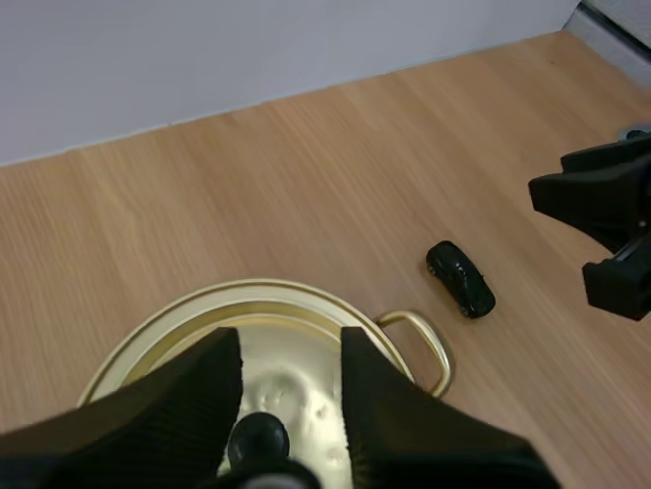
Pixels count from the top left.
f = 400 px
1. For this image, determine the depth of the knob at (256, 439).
0.171 m
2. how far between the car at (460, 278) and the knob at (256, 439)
0.207 m
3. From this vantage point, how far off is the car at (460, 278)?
0.317 m
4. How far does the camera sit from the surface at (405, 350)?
0.300 m
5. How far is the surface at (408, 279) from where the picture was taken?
0.332 m
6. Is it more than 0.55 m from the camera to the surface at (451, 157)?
no
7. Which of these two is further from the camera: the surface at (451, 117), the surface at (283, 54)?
the surface at (451, 117)
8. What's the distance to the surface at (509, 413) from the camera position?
0.288 m
